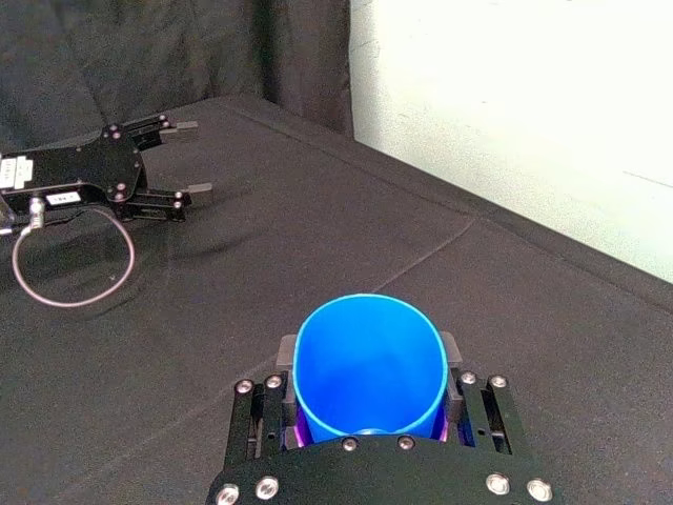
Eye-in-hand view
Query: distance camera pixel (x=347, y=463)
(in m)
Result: Looks like 0.118 m.
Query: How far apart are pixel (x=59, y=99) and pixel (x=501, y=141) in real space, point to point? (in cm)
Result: About 72.0 cm.
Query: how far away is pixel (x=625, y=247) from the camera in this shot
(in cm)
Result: Around 61.8 cm.
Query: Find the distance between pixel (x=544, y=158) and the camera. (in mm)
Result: It's 663 mm away.
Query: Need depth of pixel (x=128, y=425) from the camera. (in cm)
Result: It's 27.2 cm away.
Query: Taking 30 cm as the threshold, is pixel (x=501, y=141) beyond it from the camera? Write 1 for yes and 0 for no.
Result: 1
